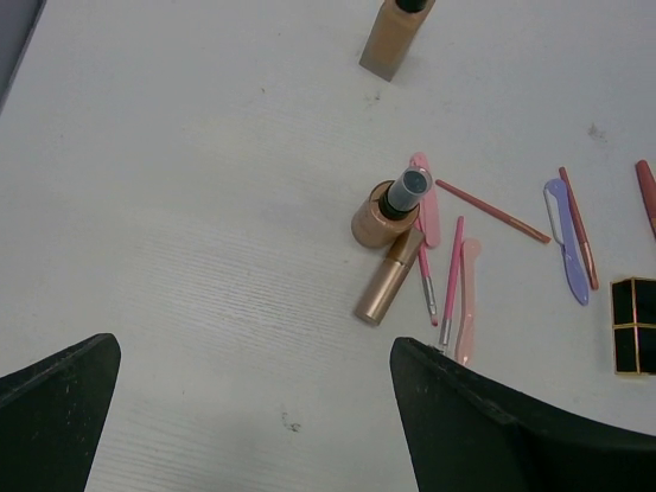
- sideways offset the tan bottle at (401, 18) vs gripper
[1] left: 9.6 cm
[2] right: 9.6 cm
- 2
- If you want to line up with the rose-gold tube at (380, 293), is it a left or a right move?
[1] left
[2] right
- 2
- how far do I still have to push forward to be even with the rose-gold tube at (380, 293)
[1] 23.6 cm
[2] 41.9 cm
[3] 13.3 cm
- 3
